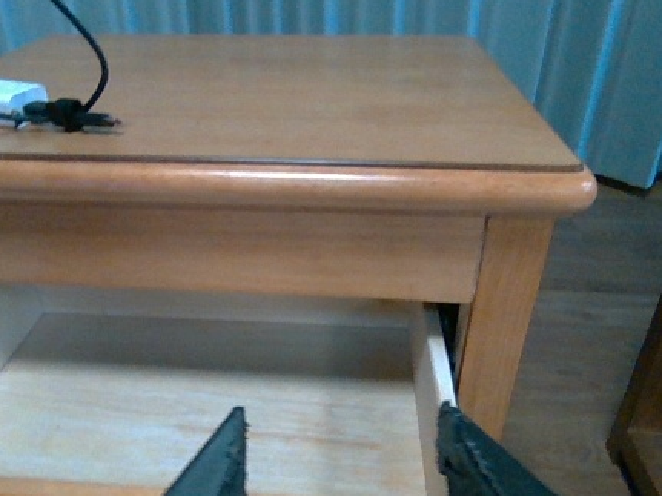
Measured from the camera, the closer of point 346,384 and point 516,6 is point 346,384.
The distance from the camera to point 567,3 is 1461 millimetres.
As far as I can tell, point 370,427 is 432 millimetres from the camera.
Of point 458,174 and point 575,418, the one sitting further away is point 575,418.
